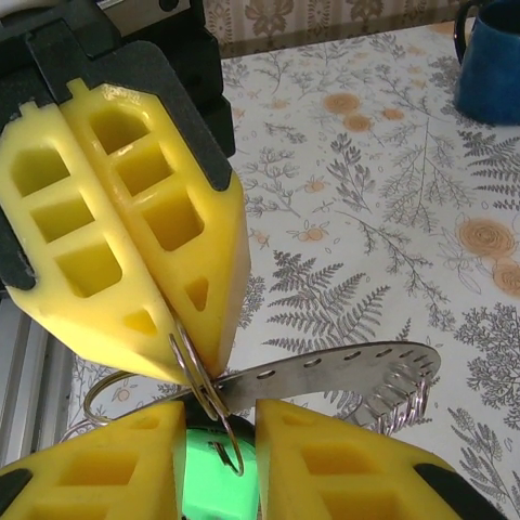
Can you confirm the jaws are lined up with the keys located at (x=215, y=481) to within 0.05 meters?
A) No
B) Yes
B
